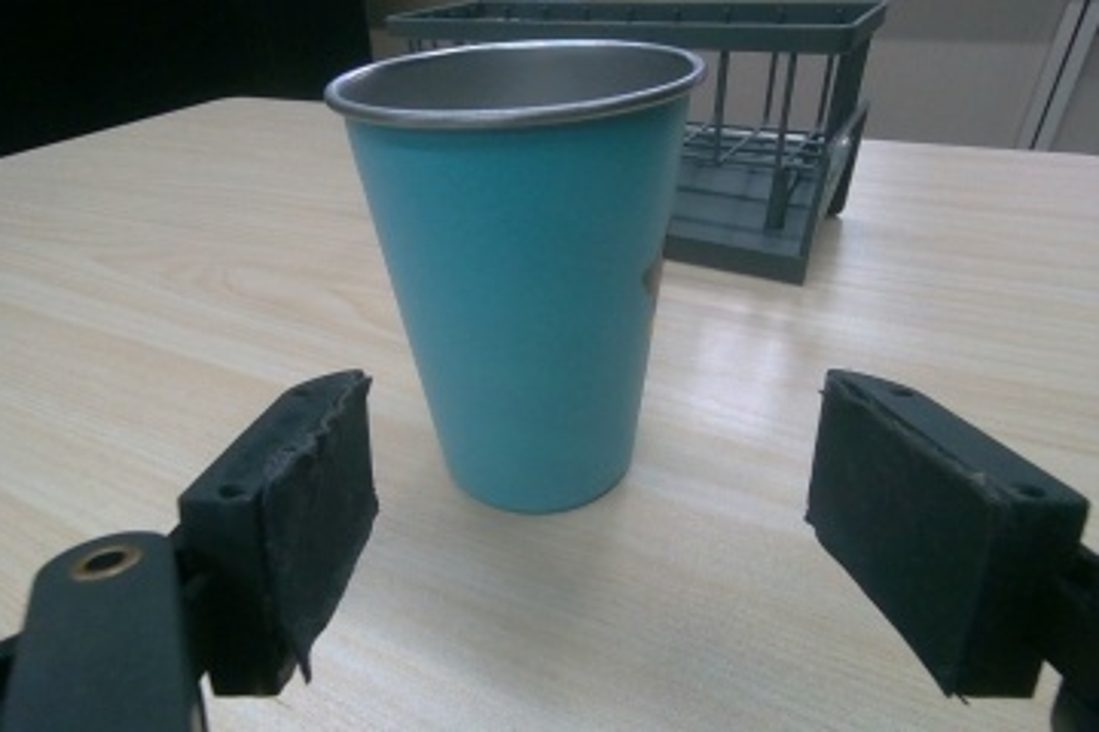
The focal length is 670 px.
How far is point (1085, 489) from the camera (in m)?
0.183
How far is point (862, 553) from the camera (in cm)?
8.7
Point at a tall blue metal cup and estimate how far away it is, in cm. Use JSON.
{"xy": [535, 276], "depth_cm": 13.9}
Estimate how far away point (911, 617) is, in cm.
7.8
